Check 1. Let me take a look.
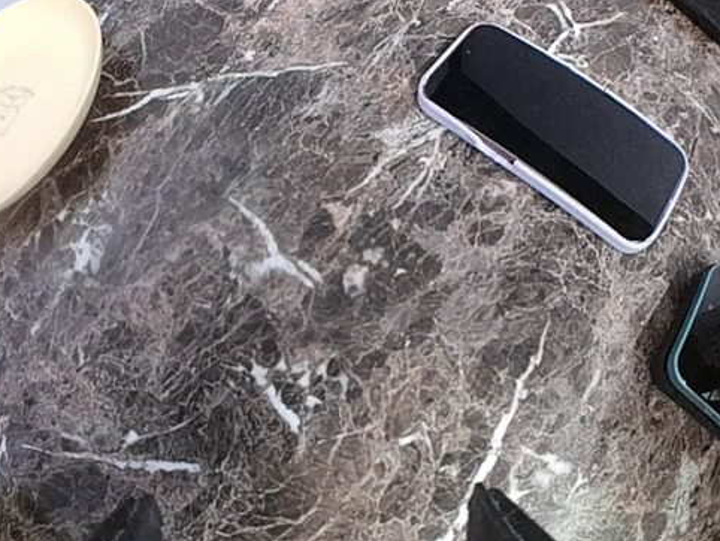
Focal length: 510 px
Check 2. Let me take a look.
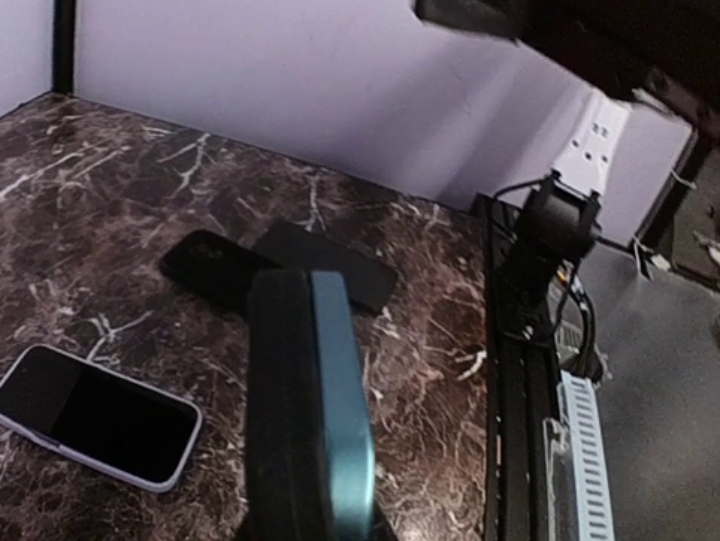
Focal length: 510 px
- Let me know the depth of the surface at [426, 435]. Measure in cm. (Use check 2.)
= 40.5
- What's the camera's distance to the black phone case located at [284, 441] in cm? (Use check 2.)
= 6.5
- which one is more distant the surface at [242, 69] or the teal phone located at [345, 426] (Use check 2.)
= surface at [242, 69]
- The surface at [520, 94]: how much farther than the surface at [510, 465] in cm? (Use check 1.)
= 3.7
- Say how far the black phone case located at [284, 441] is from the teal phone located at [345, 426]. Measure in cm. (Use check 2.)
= 0.9
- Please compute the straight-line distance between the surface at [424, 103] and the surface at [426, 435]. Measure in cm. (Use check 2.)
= 47.9
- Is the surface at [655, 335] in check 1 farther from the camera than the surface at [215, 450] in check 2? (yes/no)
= No.
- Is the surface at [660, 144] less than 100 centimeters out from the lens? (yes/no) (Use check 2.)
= Yes.
